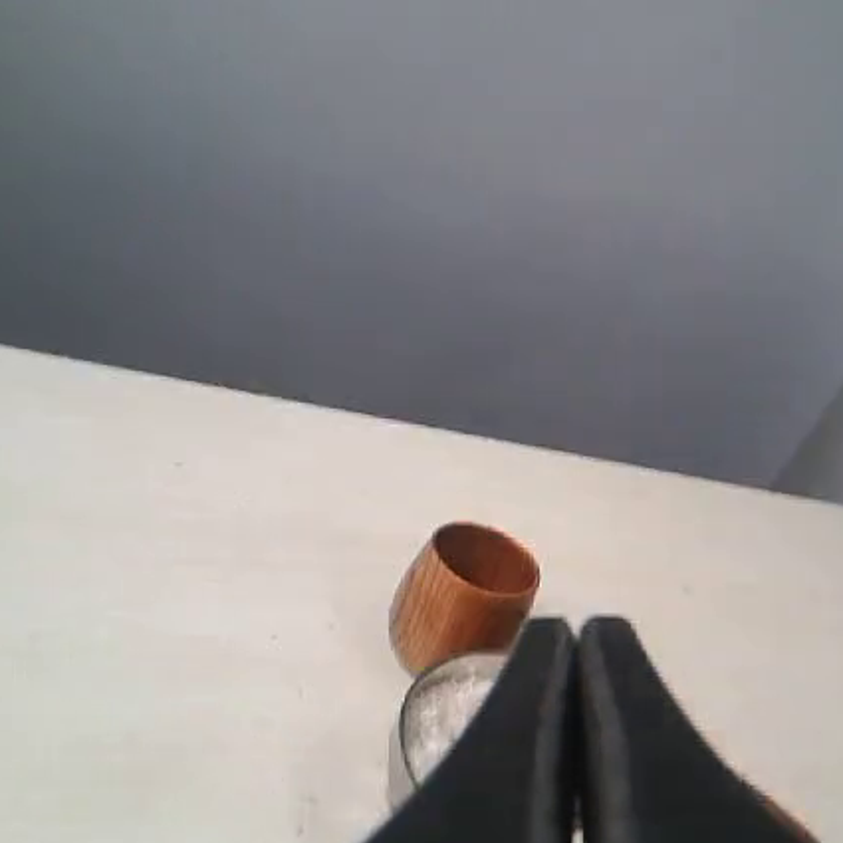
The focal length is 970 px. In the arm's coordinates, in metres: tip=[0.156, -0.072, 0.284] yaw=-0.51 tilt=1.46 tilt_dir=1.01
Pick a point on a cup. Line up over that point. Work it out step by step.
Cup: pixel (463, 592)
Where the gripper would land: below the picture
Error right in the picture ≈ 0.057 m
Error up in the picture ≈ 0.334 m
Picture right, in the arm's axes = (cos(yaw), sin(yaw)) = (cos(-0.51), sin(-0.51)) = (0.873, -0.488)
Picture up, in the arm's axes = (-sin(yaw), cos(yaw)) = (0.488, 0.873)
Move = error right * picture right + error up * picture up = 0.057 * (0.873, -0.488) + 0.334 * (0.488, 0.873) = (0.213, 0.264) m
Target = tip + move = (0.156, -0.072) + (0.213, 0.264) = (0.369, 0.192) m
Distance to move = sqrt(0.213^2 + 0.264^2) = 0.339 m
Lined up to begin with (within 0.02 m)? 0.339 >= 0.02, so no
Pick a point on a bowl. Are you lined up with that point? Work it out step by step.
Bowl: pixel (425, 721)
Where the gripper would land: below the picture
Error right in the picture ≈ 0.055 m
Error up in the picture ≈ 0.256 m
Picture right, in the arm's axes = (cos(yaw), sin(yaw)) = (cos(-0.51), sin(-0.51)) = (0.873, -0.488)
Picture up, in the arm's axes = (-sin(yaw), cos(yaw)) = (0.488, 0.873)
Move = error right * picture right + error up * picture up = 0.055 * (0.873, -0.488) + 0.256 * (0.488, 0.873) = (0.173, 0.197) m
Target = tip + move = (0.156, -0.072) + (0.173, 0.197) = (0.329, 0.125) m
Distance to move = sqrt(0.173^2 + 0.197^2) = 0.262 m
Lined up (within 0.02 m)? 0.262 >= 0.02, so no
